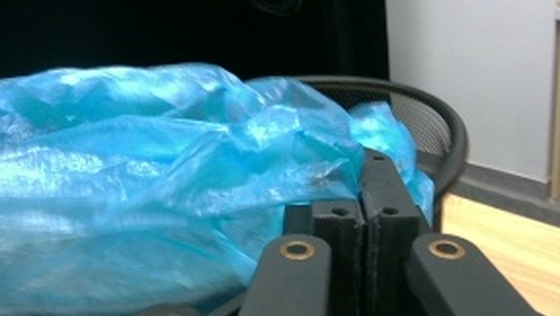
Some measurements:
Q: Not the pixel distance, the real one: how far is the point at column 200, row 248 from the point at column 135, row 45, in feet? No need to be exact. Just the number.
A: 5
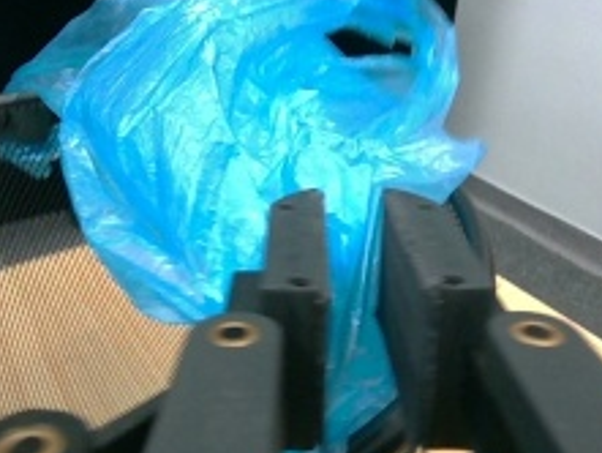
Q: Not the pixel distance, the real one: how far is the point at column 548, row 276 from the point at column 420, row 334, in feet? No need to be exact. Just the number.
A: 5
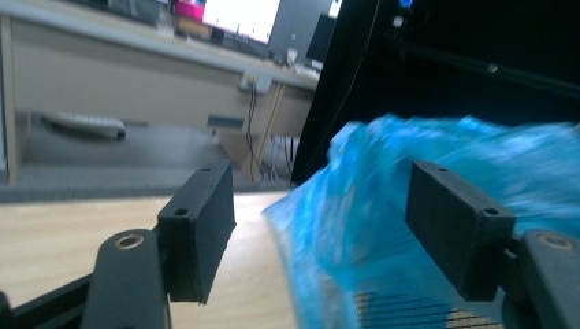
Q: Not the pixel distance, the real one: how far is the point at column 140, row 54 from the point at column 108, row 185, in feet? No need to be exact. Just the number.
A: 2
